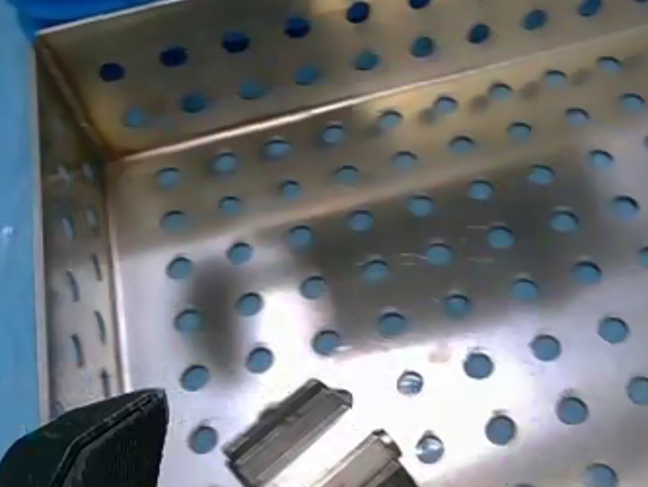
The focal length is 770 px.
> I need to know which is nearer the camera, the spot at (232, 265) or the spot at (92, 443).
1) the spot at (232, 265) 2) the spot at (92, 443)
2
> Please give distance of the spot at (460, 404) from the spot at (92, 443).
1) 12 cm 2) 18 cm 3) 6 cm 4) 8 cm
4
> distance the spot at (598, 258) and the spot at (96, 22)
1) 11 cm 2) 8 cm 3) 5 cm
1
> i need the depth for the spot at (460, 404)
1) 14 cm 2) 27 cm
1
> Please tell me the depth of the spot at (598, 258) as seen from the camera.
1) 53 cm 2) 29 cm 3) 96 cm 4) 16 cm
4
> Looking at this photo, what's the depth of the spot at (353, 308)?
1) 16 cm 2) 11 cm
1
